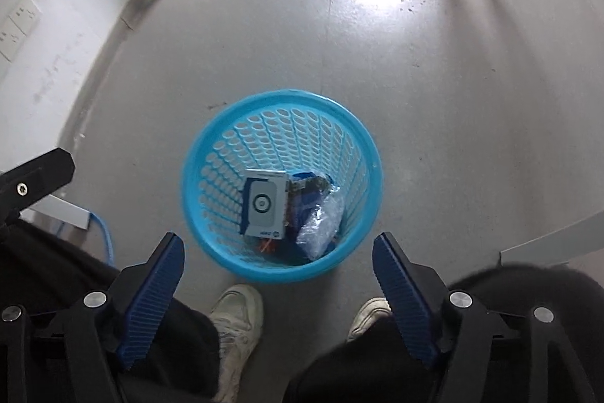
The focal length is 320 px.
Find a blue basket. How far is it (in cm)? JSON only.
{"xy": [287, 130], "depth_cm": 54.6}
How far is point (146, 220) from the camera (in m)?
0.72
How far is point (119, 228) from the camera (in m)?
0.72
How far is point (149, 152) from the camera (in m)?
0.80
